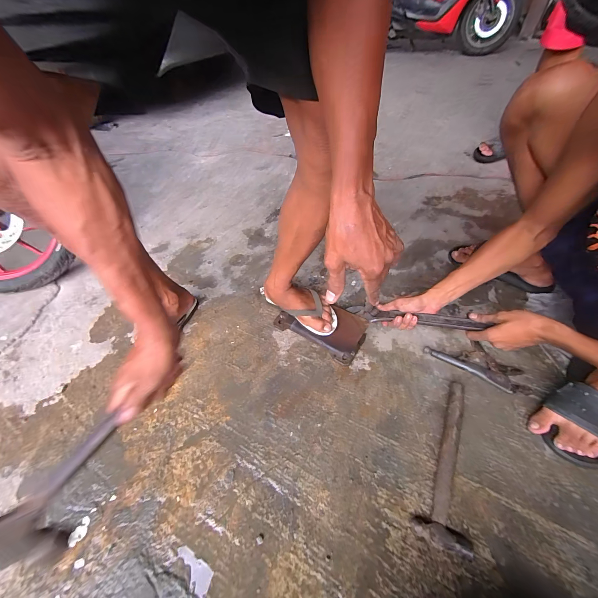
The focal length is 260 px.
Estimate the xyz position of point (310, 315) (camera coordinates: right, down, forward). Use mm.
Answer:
(29, 40, 629)

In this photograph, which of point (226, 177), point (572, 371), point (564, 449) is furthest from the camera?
point (226, 177)

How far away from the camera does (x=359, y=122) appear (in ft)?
0.923

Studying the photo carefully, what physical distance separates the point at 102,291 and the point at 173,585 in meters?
0.837

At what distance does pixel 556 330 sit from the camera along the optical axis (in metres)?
0.444

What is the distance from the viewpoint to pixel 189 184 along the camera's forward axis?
1.387m

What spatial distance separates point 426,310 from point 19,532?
725 mm

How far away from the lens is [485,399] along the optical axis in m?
0.577

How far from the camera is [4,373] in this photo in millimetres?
724

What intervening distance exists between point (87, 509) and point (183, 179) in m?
1.415

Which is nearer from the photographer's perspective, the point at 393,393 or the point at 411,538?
the point at 411,538

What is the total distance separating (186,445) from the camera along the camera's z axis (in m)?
0.563

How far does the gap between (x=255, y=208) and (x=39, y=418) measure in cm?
97.5

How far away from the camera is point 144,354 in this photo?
341 mm

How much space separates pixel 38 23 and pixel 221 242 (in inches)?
28.95

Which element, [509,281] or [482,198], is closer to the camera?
[509,281]

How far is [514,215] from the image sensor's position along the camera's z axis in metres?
0.972

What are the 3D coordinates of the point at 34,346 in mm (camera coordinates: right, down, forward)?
(-783, 141, 773)

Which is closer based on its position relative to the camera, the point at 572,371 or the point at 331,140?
the point at 331,140

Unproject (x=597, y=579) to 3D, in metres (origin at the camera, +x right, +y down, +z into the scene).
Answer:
(0.458, 0.431, 0.400)

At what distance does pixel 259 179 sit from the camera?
135.3 cm

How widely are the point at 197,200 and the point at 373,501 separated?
1.315m

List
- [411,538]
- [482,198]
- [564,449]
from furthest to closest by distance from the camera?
[482,198]
[564,449]
[411,538]
